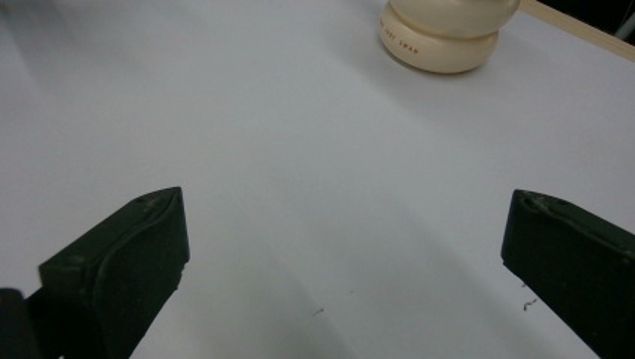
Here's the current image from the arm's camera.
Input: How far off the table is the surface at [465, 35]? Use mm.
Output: 39
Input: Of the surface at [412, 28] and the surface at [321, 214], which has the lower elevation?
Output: surface at [321, 214]
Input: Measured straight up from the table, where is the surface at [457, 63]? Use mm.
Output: 17
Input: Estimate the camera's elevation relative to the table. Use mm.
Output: 166
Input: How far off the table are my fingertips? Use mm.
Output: 72
